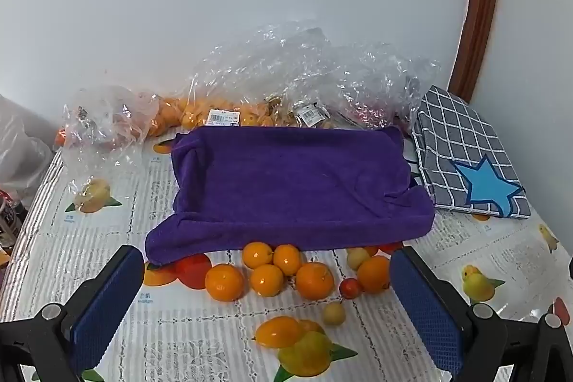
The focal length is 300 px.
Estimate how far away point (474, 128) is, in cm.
52.3
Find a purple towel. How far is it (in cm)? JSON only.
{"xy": [308, 189], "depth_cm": 42.4}
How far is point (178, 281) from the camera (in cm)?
29.3
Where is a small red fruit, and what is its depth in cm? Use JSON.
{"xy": [350, 288], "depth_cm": 28.6}
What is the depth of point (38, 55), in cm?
45.7
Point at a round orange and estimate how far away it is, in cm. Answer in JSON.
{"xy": [266, 280], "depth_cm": 28.1}
